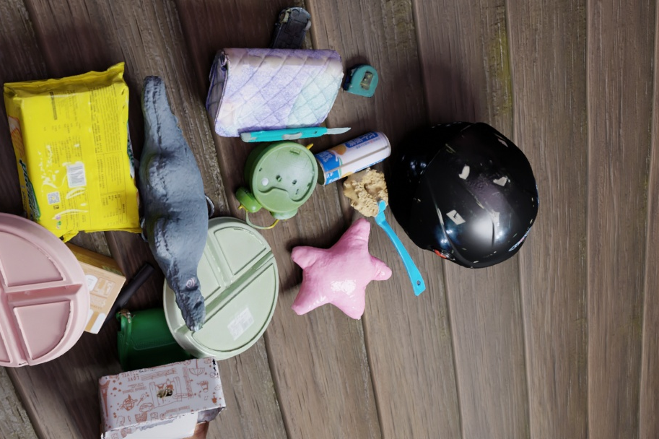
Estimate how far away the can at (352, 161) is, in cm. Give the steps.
Opposite edges: (319, 170), (389, 141)
True size across the view ≈ 12.7 cm
Apparent size = √((389 - 319)² + (170 - 141)²) = 76 px
Focal length ≈ 660 px
Depth = focal length · true size / apparent size = 660 · 12.7 / 76 = 110.3 cm
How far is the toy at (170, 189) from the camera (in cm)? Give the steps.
Opposite edges: (162, 79), (186, 326)
True size across the view ≈ 35.2 cm
Apparent size = √((186 - 162)² + (326 - 79)²) = 248 px
Depth = focal length · true size / apparent size = 660 · 35.2 / 248 = 93.7 cm
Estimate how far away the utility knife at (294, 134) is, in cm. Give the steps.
Opposite edges: (240, 137), (349, 130)
True size across the view ≈ 16.9 cm
Apparent size = √((349 - 240)² + (137 - 130)²) = 109 px
Depth = focal length · true size / apparent size = 660 · 16.9 / 109 = 102.3 cm
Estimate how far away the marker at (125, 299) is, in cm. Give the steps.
Opposite edges: (153, 266), (102, 326)
True size across the view ≈ 12.3 cm
Apparent size = √((153 - 102)² + (326 - 266)²) = 79 px
Depth = focal length · true size / apparent size = 660 · 12.3 / 79 = 102.8 cm
